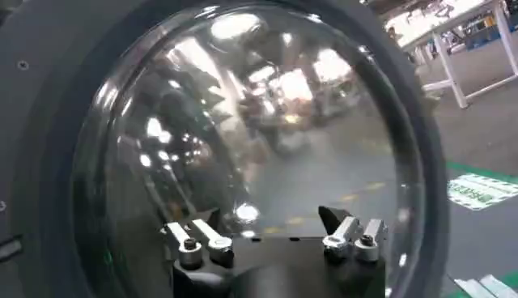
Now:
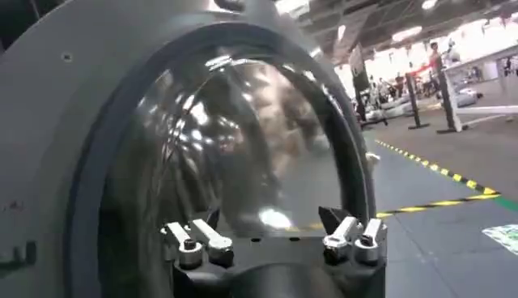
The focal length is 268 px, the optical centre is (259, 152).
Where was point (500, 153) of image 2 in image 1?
[440, 124]
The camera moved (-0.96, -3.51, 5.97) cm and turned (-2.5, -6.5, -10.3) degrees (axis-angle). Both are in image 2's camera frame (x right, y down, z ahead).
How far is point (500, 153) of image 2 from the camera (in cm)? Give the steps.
In image 1: (440, 124)
Lens distortion: small
With the camera's turn undone = (440, 124) rotated by (2.5, 6.5, 10.3) degrees = (492, 148)
Parallax in x = 492 − 500 = -8 px, too small to triangulate
Depth by eye ≈ 201.9 cm
